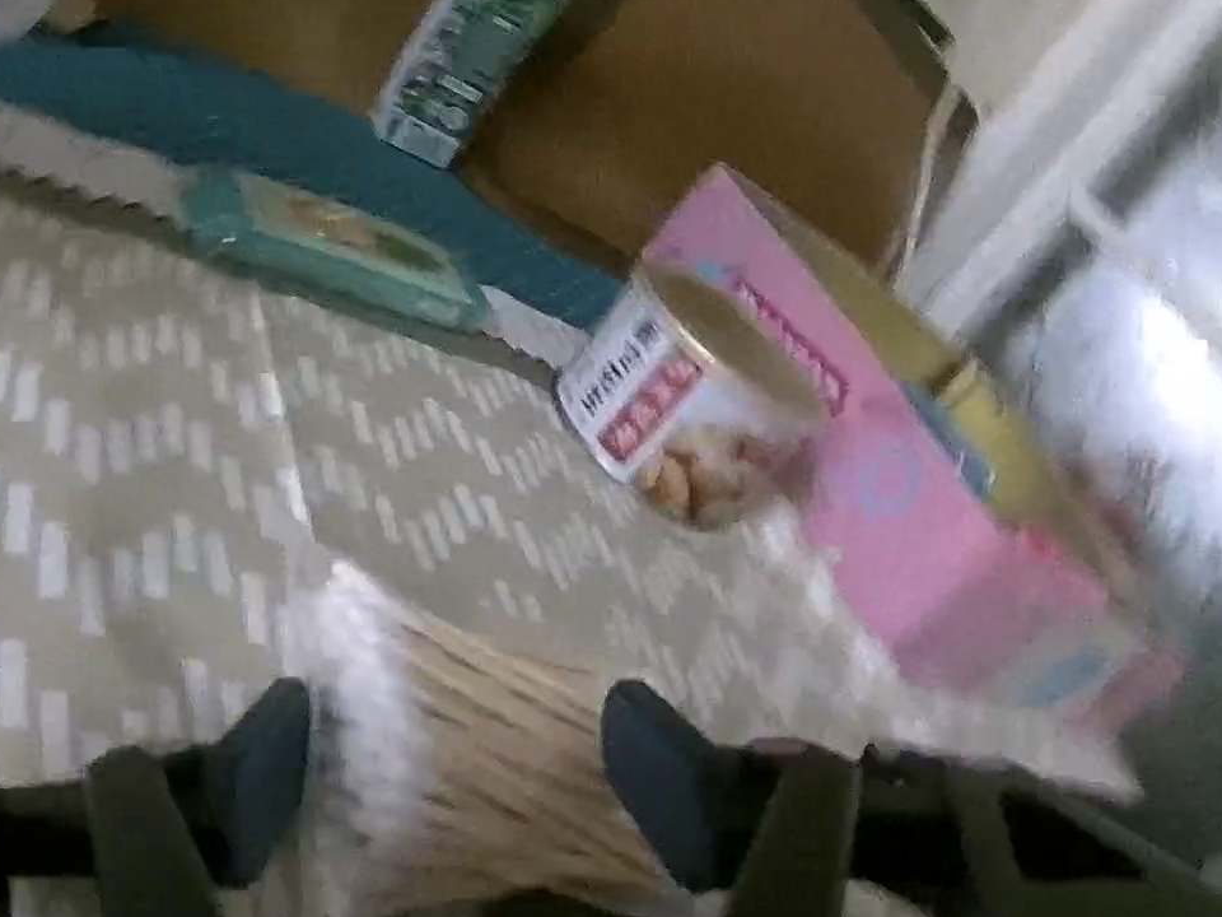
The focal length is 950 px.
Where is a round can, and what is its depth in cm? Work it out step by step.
Pixel: (681, 396)
Edges: (596, 330), (781, 467)
Size in pixels = √((781 - 596)² + (467 - 330)²) = 230 px
Actual size ≈ 7.5 cm
Depth = focal length × actual size / size in pixels = 950 × 7.5 / 230 = 31.0 cm
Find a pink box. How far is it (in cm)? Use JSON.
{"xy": [978, 604], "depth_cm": 30.9}
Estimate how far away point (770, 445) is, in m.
0.290
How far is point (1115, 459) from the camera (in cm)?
60.7
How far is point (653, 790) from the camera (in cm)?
11.2
